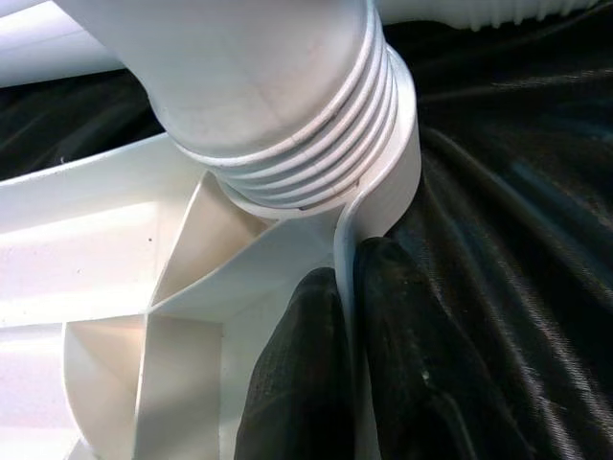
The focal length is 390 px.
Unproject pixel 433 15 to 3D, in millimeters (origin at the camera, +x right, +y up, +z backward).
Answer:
(42, 75, -138)

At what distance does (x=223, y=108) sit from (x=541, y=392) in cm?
9.6

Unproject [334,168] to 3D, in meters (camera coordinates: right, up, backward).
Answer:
(0.004, 0.013, -0.082)

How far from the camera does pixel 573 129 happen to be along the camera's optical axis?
119mm

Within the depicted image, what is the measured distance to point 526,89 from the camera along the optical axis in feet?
0.421

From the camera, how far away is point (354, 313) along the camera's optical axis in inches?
3.15

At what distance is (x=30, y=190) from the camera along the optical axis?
175 mm

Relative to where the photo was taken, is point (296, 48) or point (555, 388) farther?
point (555, 388)

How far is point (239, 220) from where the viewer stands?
0.129 m

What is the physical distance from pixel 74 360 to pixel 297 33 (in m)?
0.117

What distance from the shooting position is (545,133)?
0.400 feet

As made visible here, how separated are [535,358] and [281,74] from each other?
0.089 metres

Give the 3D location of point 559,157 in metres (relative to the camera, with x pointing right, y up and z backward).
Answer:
(0.074, 0.021, -0.118)

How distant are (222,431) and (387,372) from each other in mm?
76

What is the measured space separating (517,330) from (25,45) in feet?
0.809

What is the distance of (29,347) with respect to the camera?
172 mm

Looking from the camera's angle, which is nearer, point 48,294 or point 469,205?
point 469,205

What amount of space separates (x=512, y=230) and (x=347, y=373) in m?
0.073

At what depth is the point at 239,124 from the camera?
0.236ft

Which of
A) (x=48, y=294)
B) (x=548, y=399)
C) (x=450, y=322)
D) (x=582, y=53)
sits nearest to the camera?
(x=450, y=322)

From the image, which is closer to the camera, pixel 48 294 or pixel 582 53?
pixel 582 53

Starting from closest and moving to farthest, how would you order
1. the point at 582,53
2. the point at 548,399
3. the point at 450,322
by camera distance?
the point at 450,322 → the point at 548,399 → the point at 582,53

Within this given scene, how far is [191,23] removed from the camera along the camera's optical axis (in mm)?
59
